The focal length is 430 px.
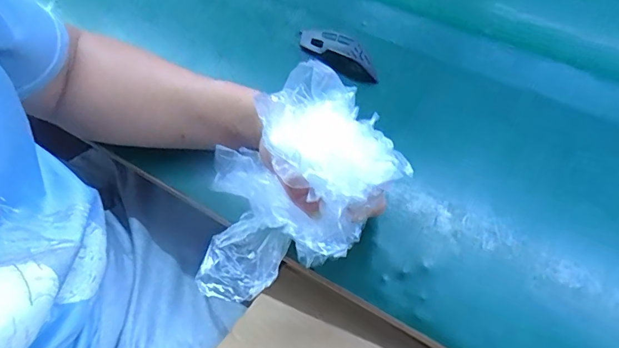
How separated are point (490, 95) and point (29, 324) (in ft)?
1.368

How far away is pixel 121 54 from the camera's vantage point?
0.410 m

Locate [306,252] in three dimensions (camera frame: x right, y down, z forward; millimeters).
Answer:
(-2, 64, 352)

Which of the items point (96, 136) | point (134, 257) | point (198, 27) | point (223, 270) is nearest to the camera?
point (223, 270)

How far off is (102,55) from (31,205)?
153mm

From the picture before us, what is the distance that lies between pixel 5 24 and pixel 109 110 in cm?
11.3

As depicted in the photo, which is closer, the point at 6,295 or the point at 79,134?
the point at 6,295

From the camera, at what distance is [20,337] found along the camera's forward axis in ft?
0.861

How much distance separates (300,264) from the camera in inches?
14.28

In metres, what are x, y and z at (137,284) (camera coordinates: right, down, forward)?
(-0.179, 0.115, 0.449)

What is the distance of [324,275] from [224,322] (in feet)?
0.486

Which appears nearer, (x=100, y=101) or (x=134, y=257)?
(x=100, y=101)

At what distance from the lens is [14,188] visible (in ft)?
1.071

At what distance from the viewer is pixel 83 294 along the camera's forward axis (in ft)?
1.167

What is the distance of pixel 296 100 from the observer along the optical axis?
12.24 inches

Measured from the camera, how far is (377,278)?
35.5 centimetres

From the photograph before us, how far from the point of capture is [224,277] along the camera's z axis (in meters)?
0.337

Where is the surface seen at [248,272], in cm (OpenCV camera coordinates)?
(-4.8, 7.8, 34.0)

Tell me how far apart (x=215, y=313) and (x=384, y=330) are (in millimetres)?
183

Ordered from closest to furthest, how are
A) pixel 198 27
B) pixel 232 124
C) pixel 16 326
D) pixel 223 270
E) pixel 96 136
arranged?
pixel 16 326 → pixel 223 270 → pixel 232 124 → pixel 96 136 → pixel 198 27

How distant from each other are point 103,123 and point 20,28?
0.109 metres

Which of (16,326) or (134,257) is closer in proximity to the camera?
(16,326)

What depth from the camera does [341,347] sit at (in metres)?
0.374
